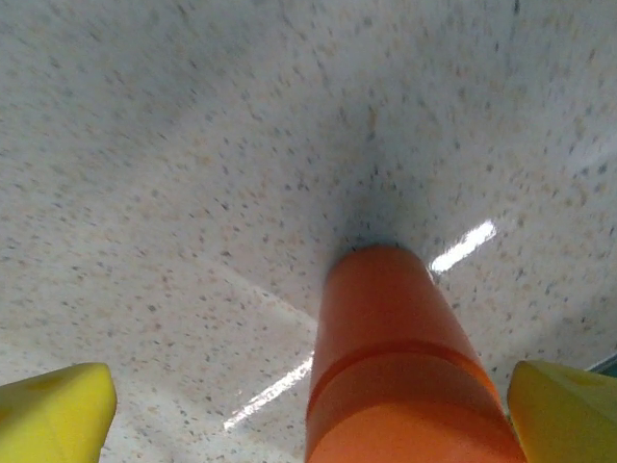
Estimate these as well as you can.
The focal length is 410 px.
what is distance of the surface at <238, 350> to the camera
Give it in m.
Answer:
0.207 meters.
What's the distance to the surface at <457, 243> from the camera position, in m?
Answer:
0.184 meters.
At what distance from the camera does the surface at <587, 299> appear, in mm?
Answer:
185 millimeters.
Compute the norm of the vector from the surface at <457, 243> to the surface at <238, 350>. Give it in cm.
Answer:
11.8 centimeters.
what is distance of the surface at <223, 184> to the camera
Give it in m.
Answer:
0.187 meters.
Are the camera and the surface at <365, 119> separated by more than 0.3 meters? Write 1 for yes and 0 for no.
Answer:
0
